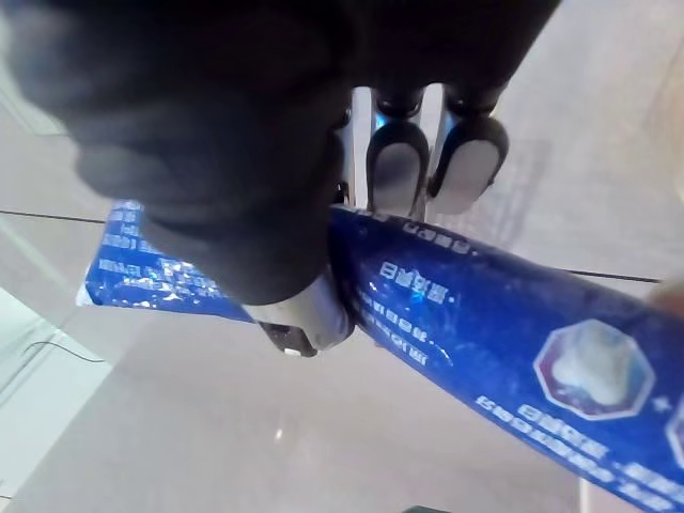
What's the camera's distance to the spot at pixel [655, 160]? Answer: Somewhere near 30.5 centimetres.
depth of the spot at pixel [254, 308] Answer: 7.8 centimetres.
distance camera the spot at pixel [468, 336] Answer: It's roughly 7.8 centimetres from the lens.
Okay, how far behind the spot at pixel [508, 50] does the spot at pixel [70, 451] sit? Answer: Approximately 91.8 centimetres.
